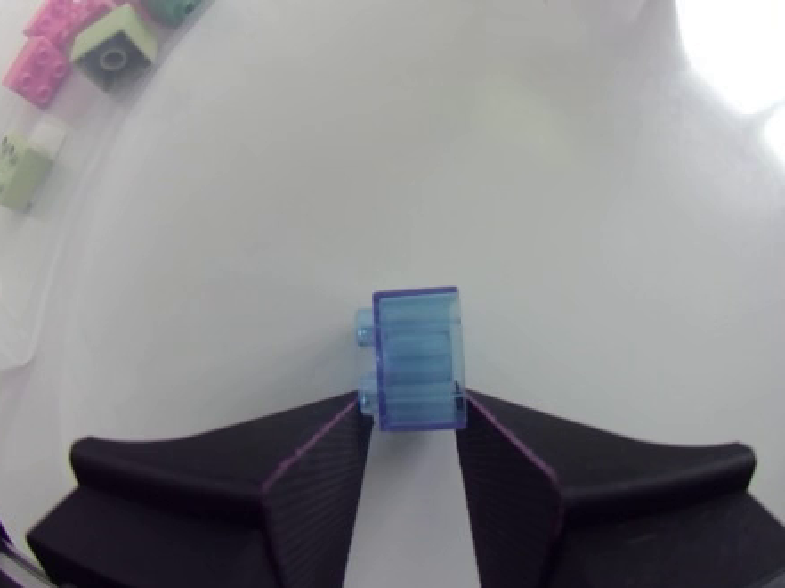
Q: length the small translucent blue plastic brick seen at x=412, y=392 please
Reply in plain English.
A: The physical length of the small translucent blue plastic brick seen at x=412, y=392 comes to roughly 33 mm.
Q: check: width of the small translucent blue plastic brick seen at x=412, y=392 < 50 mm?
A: Yes.
